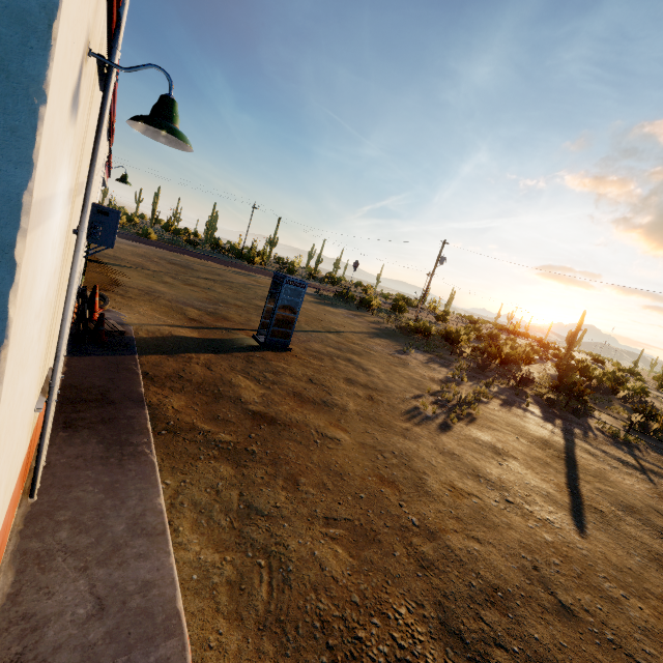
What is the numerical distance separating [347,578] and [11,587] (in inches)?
126

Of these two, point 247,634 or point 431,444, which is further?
point 431,444

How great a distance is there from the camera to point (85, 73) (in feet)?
7.41

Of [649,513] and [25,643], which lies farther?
[649,513]

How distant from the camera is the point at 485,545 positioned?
5277mm

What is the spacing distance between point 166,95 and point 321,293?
33.0m

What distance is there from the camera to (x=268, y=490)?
4.95m

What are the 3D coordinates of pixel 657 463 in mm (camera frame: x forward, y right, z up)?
(13711, 13475, -5463)

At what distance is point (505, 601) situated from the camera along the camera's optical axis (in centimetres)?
430

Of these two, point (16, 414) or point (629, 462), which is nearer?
point (16, 414)

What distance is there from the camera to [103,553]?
3318 mm

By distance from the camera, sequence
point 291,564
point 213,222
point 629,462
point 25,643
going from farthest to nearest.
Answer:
point 213,222 > point 629,462 > point 291,564 > point 25,643

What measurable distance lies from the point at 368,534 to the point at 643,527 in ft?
25.2

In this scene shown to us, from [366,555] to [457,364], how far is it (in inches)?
757

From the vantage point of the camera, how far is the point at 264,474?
208 inches

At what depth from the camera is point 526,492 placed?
299 inches

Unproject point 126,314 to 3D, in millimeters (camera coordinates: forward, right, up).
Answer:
(10883, -6717, 561)

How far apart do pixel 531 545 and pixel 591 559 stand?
115 centimetres

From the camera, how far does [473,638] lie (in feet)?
12.1

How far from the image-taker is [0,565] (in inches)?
115

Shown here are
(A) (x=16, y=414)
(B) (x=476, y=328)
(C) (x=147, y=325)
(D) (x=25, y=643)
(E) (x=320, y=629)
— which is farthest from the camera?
(B) (x=476, y=328)

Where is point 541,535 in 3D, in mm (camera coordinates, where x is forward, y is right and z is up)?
(6043, 3824, -3711)

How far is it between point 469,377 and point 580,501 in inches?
432
